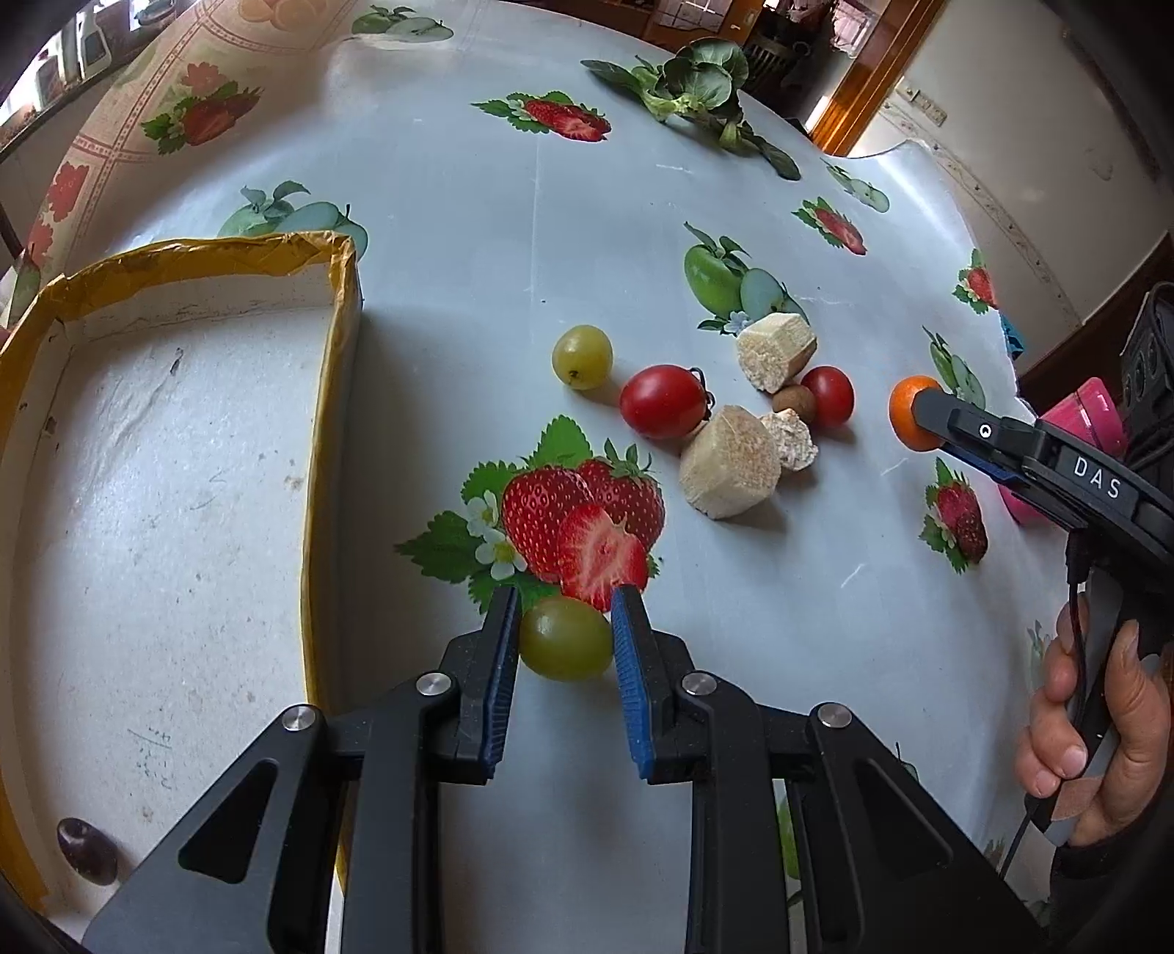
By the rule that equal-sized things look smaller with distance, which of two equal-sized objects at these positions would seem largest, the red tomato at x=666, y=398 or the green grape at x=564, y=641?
the green grape

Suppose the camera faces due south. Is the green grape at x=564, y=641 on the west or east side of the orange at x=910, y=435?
east

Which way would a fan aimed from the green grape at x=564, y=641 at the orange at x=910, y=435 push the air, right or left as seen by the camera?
right

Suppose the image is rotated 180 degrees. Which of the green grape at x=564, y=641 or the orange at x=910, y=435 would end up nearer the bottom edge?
the orange

